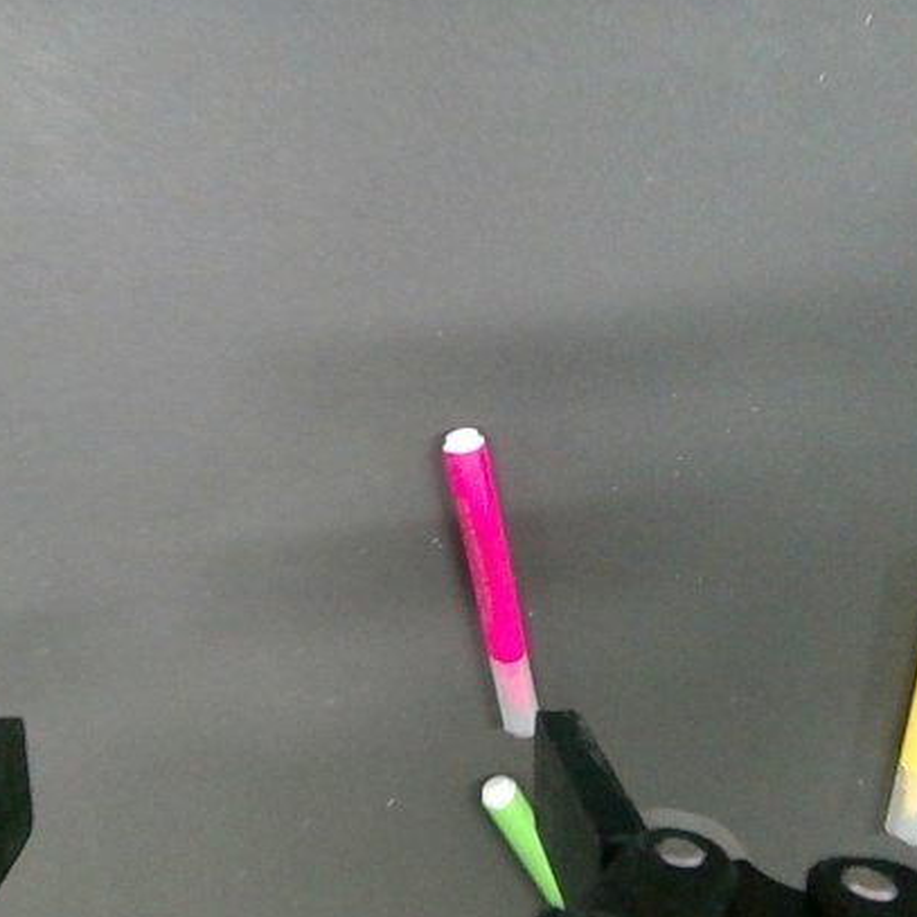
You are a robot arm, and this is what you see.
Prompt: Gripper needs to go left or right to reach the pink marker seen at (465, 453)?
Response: right

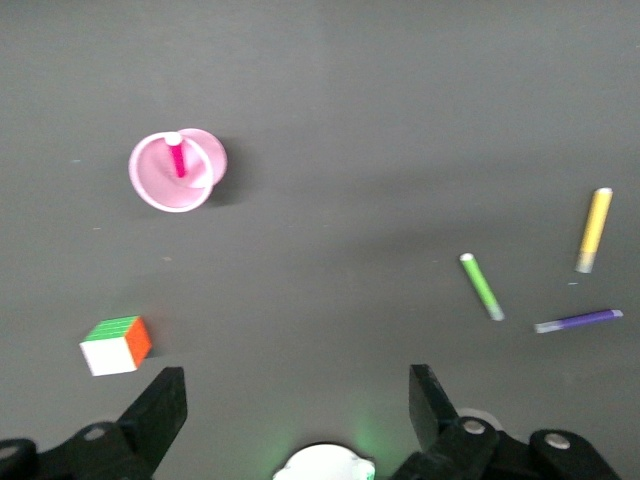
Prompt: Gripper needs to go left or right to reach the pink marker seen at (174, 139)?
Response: left

